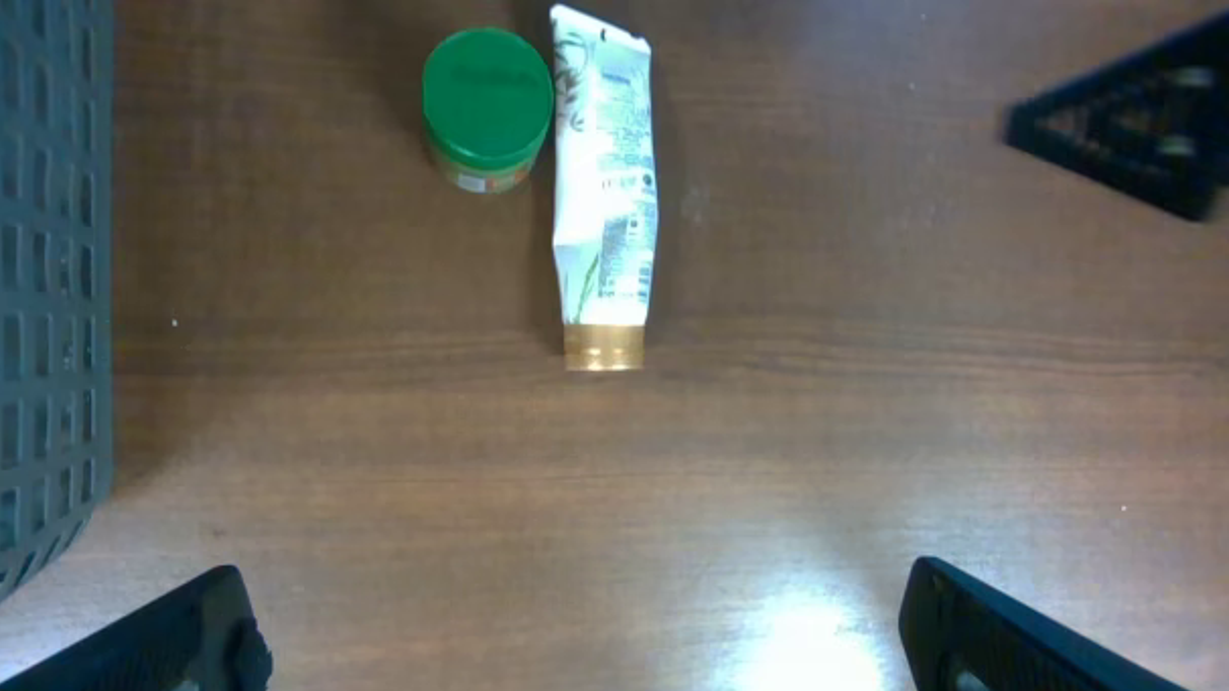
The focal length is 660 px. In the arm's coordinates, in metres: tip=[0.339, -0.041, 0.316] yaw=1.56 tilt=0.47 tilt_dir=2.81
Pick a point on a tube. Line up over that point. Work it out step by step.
Tube: pixel (605, 219)
Spot straight below the gripper: (495, 413)
Error right in the image: about 0.061 m
Error up in the image: about 0.117 m
Image right, in the arm's axes = (cos(yaw), sin(yaw)) = (cos(1.56), sin(1.56)) = (0.011, 1.000)
Image up, in the arm's axes = (-sin(yaw), cos(yaw)) = (-1.000, 0.011)
Move = error right * image right + error up * image up = 0.061 * (0.011, 1.000) + 0.117 * (-1.000, 0.011) = (-0.116, 0.062) m
New position = tip + move = (0.339, -0.041) + (-0.116, 0.062) = (0.223, 0.021) m
Distance to move = sqrt((-0.116)^2 + 0.062^2) = 0.132 m
Lined up to begin with (within 0.02 m)? 0.132 >= 0.02, so no
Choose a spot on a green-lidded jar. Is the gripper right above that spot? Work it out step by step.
Green-lidded jar: pixel (487, 80)
Spot straight below the gripper: (495, 413)
Error right in the image: about -0.010 m
Error up in the image: about 0.174 m
Image right, in the arm's axes = (cos(yaw), sin(yaw)) = (cos(1.56), sin(1.56)) = (0.011, 1.000)
Image up, in the arm's axes = (-sin(yaw), cos(yaw)) = (-1.000, 0.011)
Move = error right * image right + error up * image up = -0.010 * (0.011, 1.000) + 0.174 * (-1.000, 0.011) = (-0.174, -0.008) m
New position = tip + move = (0.339, -0.041) + (-0.174, -0.008) = (0.165, -0.049) m
Distance to move = sqrt((-0.174)^2 + (-0.008)^2) = 0.174 m
Lined up (within 0.02 m)? 0.174 >= 0.02, so no
